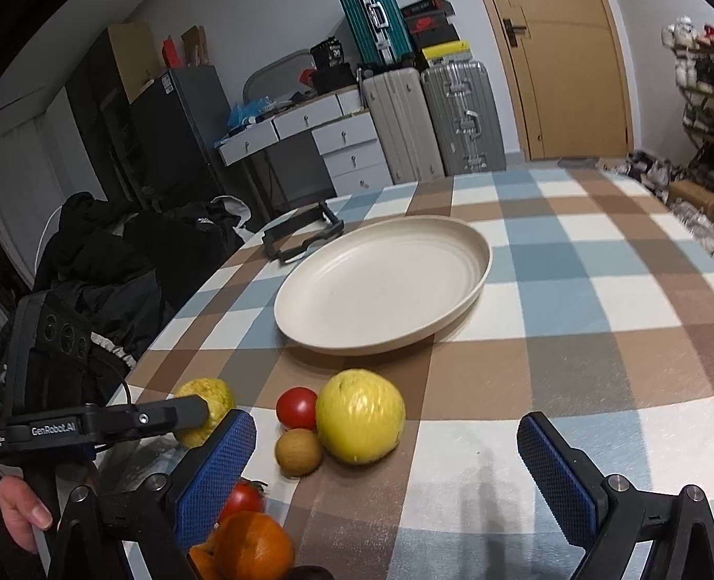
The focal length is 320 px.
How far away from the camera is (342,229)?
44.2 cm

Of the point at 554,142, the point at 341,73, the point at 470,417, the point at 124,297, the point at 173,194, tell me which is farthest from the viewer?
the point at 173,194

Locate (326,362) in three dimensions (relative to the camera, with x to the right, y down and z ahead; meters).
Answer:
(-0.024, 0.056, 0.244)

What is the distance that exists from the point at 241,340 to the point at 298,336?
102 mm

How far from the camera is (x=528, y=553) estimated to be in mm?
88

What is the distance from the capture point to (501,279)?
254 mm

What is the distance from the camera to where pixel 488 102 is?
1372 mm

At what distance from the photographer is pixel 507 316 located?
216mm

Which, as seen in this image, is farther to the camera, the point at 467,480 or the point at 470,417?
the point at 470,417

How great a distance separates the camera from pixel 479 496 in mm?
122

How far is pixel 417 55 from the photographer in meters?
1.420

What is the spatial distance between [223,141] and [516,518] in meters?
2.223

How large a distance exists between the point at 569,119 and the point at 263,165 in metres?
2.277

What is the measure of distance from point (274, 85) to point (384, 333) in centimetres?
237.5

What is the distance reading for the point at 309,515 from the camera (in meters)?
0.142

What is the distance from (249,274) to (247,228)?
71.1cm

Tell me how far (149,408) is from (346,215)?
43.9 cm

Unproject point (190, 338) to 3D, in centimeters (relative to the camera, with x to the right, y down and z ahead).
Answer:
(-21.5, 5.6, 36.7)

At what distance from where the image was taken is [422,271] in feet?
0.970

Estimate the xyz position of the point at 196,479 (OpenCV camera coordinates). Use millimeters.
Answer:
(-45, 49, 68)

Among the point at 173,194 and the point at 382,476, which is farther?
the point at 173,194

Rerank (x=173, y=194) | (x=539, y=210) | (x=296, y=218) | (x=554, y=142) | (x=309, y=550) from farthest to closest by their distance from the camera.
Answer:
1. (x=173, y=194)
2. (x=554, y=142)
3. (x=296, y=218)
4. (x=539, y=210)
5. (x=309, y=550)

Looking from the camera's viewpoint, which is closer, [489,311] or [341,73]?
[489,311]
